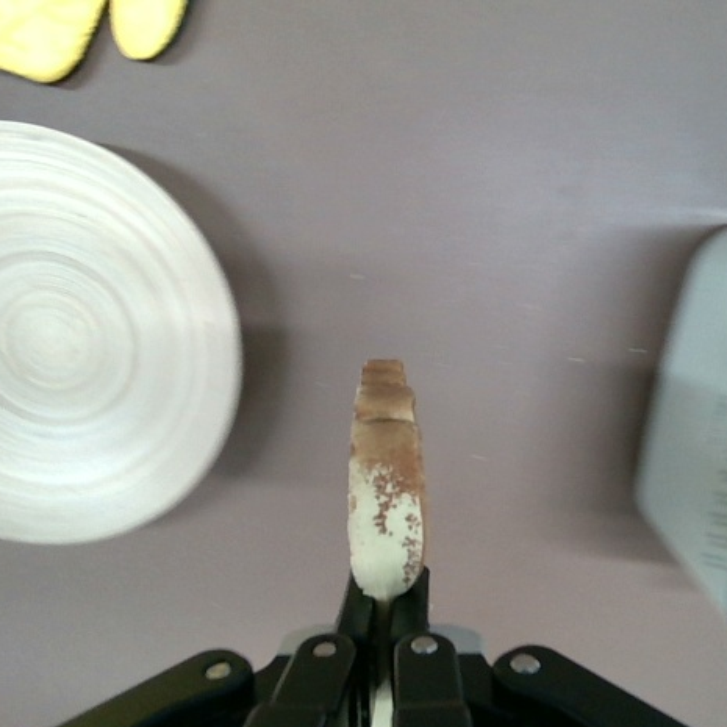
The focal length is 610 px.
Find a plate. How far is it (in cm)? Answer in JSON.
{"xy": [83, 335], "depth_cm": 44.8}
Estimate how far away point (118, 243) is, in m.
0.423
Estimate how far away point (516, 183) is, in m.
0.439
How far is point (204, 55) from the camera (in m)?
0.416
